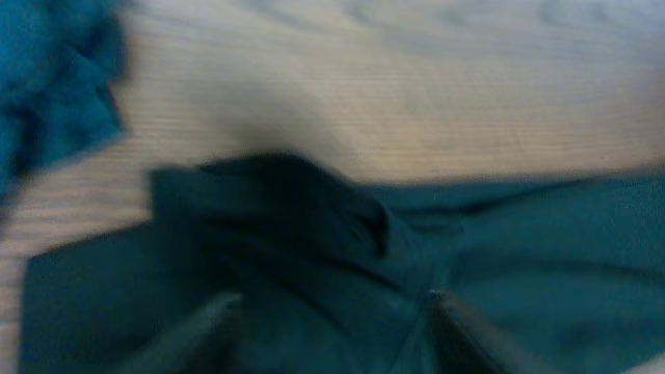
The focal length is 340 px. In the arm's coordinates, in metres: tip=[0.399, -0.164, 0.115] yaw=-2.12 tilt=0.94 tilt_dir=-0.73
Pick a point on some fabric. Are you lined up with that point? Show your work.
Fabric: at (285, 265)
Where the gripper would land if lowered straight down: (283, 330)
Gap right in the picture ≈ -0.002 m
Gap up in the picture ≈ 0.038 m
Picture right, in the arm's axes = (cos(yaw), sin(yaw)) = (cos(-2.12), sin(-2.12)) = (-0.522, -0.853)
Picture up, in the arm's axes = (-sin(yaw), cos(yaw)) = (0.853, -0.522)
Move = gap right × picture right + gap up × picture up = -0.002 × (-0.522, -0.853) + 0.038 × (0.853, -0.522) = (0.033, -0.018) m
Goal = tip + move = (0.399, -0.164) + (0.033, -0.018) = (0.432, -0.182) m
Length of the move = √(0.033² + (-0.018)²) = 0.038 m
Lined up (within 0.02 m)? 0.038 ≥ 0.02, so no
